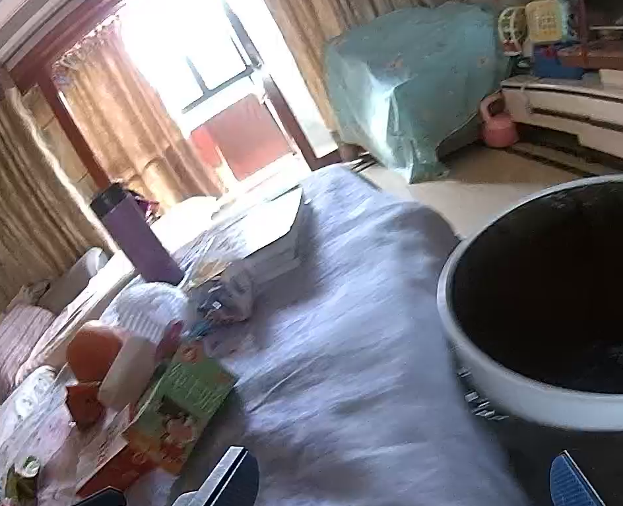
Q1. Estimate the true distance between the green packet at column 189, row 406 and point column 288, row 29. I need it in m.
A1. 2.582

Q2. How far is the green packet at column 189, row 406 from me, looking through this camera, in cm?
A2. 25.7

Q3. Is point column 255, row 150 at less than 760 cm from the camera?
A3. Yes

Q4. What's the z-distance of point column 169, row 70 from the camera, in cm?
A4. 344.9

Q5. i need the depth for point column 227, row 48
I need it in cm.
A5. 347.3

